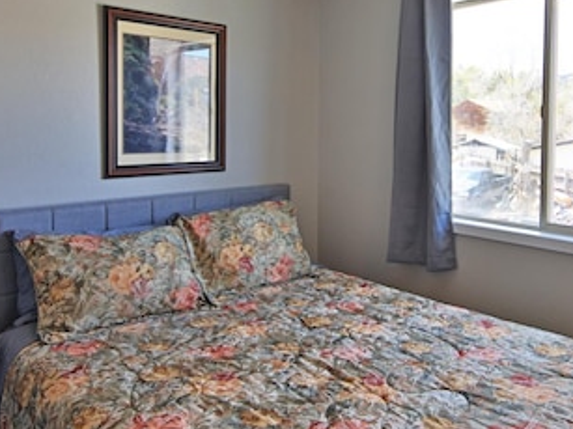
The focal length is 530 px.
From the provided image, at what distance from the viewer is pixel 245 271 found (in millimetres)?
2700

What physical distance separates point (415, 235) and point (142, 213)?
146 cm

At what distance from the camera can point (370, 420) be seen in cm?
152

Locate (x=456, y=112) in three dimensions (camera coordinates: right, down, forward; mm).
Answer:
(959, -575, 2873)

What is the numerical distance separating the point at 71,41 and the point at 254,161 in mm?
1221

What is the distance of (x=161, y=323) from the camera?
228 cm

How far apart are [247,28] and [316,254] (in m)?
1.56

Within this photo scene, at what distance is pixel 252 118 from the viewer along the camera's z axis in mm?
3232

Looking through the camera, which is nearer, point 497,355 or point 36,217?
point 497,355

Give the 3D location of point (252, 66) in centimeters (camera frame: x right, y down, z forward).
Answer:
(-20, -91, 319)

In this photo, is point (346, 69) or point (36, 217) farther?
point (346, 69)

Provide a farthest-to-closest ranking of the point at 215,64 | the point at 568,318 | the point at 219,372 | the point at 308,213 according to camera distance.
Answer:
1. the point at 308,213
2. the point at 215,64
3. the point at 568,318
4. the point at 219,372

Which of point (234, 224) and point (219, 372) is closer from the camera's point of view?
point (219, 372)

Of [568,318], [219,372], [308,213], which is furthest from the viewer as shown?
[308,213]

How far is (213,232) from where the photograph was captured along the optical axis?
8.98 feet

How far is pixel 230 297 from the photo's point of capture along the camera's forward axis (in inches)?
102

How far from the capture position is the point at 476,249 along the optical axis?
9.01ft

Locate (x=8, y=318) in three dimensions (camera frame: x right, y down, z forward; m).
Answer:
(-1.18, 0.42, 2.47)

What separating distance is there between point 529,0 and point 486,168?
89 cm

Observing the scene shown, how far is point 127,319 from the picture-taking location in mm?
2298

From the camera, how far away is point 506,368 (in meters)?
1.78

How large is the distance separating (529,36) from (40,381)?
99.4 inches

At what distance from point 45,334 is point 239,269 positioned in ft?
2.90
